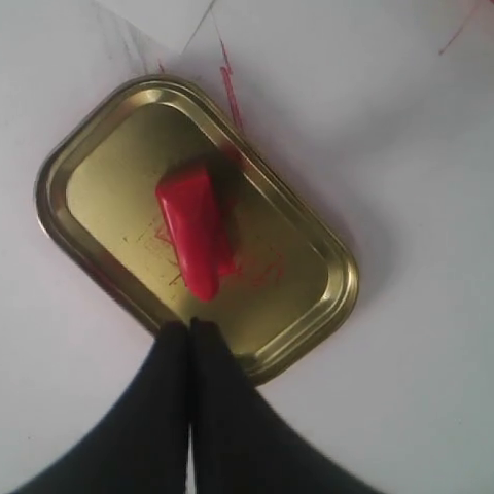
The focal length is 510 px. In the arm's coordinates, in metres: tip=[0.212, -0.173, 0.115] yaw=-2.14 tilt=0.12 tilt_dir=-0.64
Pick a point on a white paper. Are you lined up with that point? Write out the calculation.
White paper: pixel (170, 21)
Going straight down, the gripper lands at: (184, 259)
Gap right in the image: about -0.005 m
Gap up in the image: about 0.088 m
Image right, in the arm's axes = (cos(yaw), sin(yaw)) = (cos(-2.14), sin(-2.14)) = (-0.539, -0.842)
Image up, in the arm's axes = (-sin(yaw), cos(yaw)) = (0.842, -0.539)
Move = gap right * image right + gap up * image up = -0.005 * (-0.539, -0.842) + 0.088 * (0.842, -0.539) = (0.077, -0.043) m
Goal = tip + move = (0.212, -0.173) + (0.077, -0.043) = (0.289, -0.216) m
Distance to move = sqrt(0.077^2 + (-0.043)^2) = 0.088 m
Lined up (within 0.02 m)? 0.088 >= 0.02, so no
